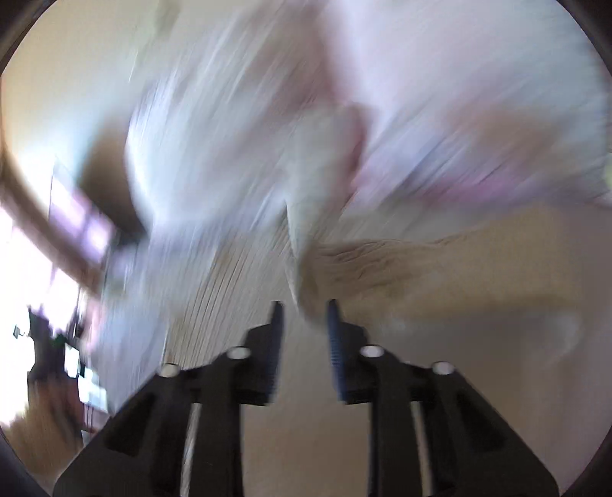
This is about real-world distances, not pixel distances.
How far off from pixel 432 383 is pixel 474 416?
0.018 m

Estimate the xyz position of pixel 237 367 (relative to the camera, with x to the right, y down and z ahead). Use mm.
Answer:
(-22, 35, 65)

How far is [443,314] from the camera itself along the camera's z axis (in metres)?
0.146

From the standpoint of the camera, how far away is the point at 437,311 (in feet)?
0.483

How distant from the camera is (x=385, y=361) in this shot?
0.065 metres

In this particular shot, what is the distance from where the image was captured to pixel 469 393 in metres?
0.048

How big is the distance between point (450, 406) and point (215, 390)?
6.4 centimetres

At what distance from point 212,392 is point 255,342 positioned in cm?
2.9

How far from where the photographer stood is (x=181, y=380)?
5.8 cm

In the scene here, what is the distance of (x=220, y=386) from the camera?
5.5cm

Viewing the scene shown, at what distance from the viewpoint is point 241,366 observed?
0.067m

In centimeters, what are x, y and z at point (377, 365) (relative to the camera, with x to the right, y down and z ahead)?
(2.1, 3.3, 6.4)

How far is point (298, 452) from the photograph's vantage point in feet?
0.473

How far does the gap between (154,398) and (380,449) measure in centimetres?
6.1

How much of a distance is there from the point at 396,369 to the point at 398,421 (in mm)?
20

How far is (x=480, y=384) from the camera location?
0.117 m

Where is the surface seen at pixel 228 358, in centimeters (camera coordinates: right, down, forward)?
(-2.5, 3.3, 6.8)
